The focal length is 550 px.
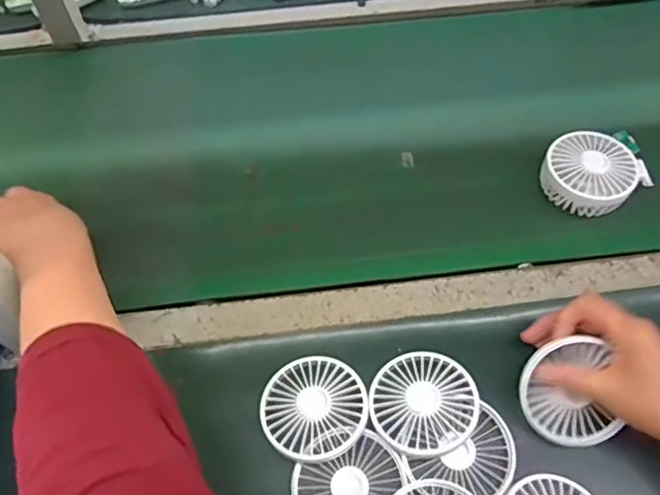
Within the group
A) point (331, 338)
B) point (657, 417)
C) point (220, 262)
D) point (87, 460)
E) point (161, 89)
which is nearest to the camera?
point (87, 460)

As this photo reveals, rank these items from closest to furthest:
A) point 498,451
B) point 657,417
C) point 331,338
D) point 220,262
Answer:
point 657,417, point 498,451, point 331,338, point 220,262

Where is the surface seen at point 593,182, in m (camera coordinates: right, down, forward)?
(0.266, -0.066, 0.552)

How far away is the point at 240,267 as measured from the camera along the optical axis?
0.557 meters

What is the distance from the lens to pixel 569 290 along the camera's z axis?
20.09 inches

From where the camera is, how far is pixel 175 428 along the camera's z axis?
1.115 feet

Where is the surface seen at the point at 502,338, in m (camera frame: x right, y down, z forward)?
(0.152, 0.080, 0.482)

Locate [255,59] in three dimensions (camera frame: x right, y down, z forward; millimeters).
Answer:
(-100, -253, 737)

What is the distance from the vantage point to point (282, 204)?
59.7 centimetres

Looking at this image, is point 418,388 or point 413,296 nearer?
point 418,388

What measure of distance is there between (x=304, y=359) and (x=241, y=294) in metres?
0.099

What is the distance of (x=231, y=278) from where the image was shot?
1.807 ft

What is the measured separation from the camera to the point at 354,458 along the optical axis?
17.62 inches

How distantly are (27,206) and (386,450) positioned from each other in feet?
1.235

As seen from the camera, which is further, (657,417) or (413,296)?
(413,296)

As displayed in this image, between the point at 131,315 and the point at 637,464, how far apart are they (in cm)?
46.3

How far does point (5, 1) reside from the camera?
0.760 m

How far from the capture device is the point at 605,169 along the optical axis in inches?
21.74

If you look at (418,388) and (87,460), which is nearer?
(87,460)

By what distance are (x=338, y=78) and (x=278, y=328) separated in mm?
406

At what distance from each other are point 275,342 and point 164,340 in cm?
10.3

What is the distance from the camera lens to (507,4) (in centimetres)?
77.5

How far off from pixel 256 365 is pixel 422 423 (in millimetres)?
151
